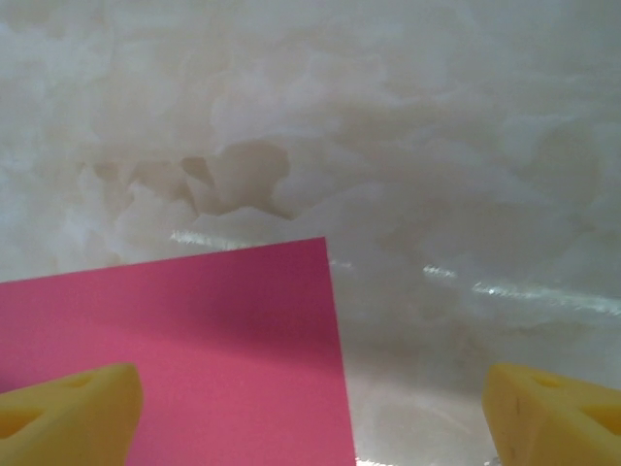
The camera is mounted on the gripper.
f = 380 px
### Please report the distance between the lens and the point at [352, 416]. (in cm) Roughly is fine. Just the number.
13

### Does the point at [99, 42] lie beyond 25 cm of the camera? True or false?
false

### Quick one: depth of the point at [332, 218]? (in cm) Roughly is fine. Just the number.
13

